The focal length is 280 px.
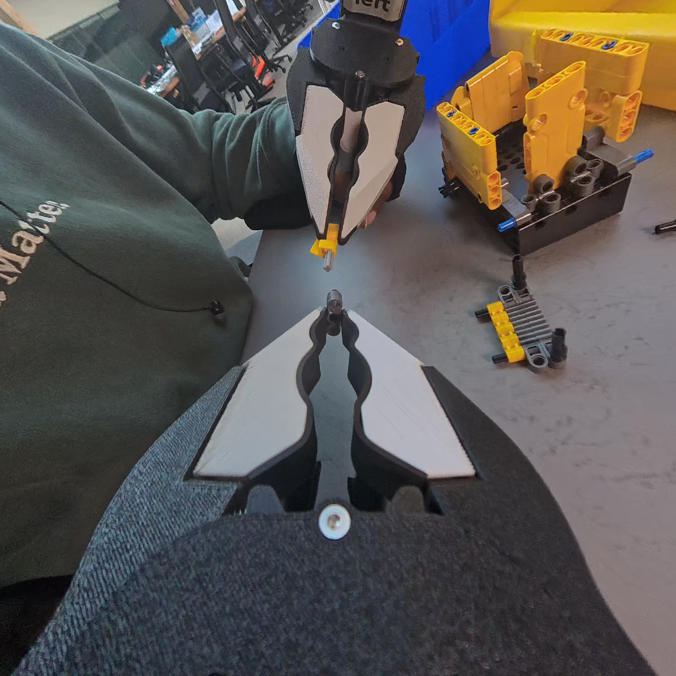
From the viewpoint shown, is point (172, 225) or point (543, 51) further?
point (172, 225)

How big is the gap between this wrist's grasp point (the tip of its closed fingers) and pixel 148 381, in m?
0.17

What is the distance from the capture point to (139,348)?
0.733 feet

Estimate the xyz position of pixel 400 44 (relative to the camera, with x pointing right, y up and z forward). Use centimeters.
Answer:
(4.3, 20.0, 19.3)

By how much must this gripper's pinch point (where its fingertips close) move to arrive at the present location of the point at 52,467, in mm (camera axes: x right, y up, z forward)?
(-183, -97, 29)

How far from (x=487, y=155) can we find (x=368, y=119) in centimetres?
8.1

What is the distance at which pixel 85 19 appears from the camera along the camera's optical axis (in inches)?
169.08

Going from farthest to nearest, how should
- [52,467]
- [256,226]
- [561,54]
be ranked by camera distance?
[256,226] → [52,467] → [561,54]

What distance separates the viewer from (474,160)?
161 mm

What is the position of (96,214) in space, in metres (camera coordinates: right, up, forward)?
(-0.187, 0.096, 0.220)

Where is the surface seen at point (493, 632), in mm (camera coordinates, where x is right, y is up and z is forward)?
(22, -41, 40)

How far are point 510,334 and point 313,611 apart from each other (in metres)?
0.16

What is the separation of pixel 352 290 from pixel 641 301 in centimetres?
17.7

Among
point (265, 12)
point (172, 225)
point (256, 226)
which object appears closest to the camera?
point (172, 225)

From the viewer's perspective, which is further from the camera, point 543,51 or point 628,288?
point 543,51

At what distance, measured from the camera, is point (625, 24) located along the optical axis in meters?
0.17

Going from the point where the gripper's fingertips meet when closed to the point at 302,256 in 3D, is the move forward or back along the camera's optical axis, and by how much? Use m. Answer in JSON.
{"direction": "forward", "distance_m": 0.166}

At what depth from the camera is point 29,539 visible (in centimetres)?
18.4

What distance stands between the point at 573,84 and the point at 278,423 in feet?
0.63

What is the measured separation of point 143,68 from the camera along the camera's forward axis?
14.740 ft

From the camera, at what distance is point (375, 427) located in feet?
0.24

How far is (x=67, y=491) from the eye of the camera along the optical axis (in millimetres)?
191

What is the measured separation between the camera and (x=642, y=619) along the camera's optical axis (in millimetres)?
96

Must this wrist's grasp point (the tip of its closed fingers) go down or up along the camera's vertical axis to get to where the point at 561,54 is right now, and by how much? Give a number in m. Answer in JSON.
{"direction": "up", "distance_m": 0.142}

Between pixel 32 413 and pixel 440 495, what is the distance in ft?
0.77

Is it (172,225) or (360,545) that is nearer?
(360,545)

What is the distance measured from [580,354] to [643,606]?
9.7cm
